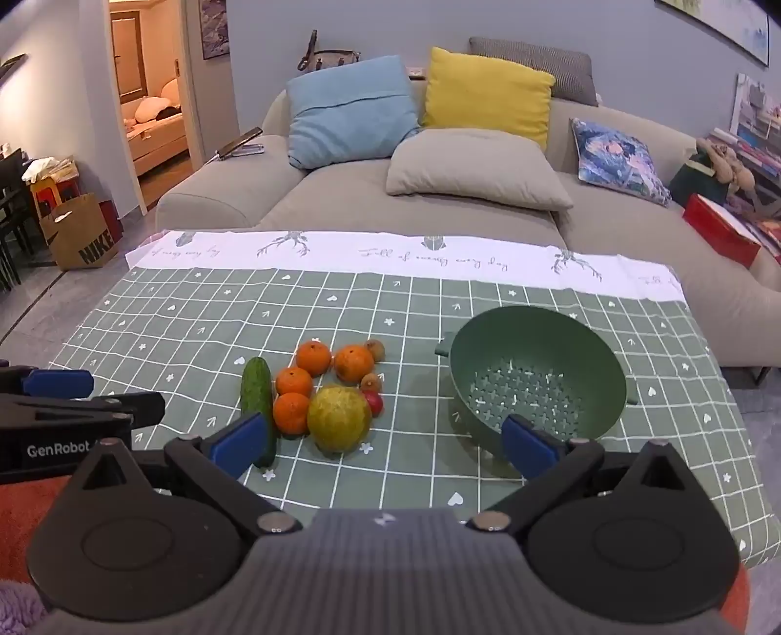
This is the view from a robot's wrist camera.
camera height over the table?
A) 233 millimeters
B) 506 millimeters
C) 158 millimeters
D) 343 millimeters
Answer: D
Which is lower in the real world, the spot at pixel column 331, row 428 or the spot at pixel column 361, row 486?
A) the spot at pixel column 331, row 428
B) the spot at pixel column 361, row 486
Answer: B
